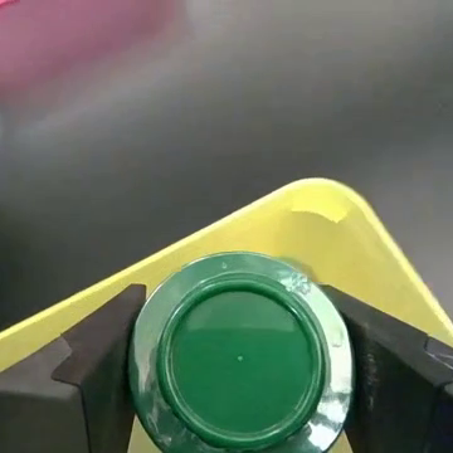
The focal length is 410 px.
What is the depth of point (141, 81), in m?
0.238
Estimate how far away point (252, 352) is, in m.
0.079
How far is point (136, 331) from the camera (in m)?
0.082
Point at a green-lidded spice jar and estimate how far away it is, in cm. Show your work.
Pixel: (243, 359)
Edges: (130, 352), (351, 352)
Span in the image = 351 - 130 = 221 px
Real span ≈ 4.3 cm
Distance from the camera = focal length · real span / span in the image = 410 · 4.3 / 221 = 8.0 cm
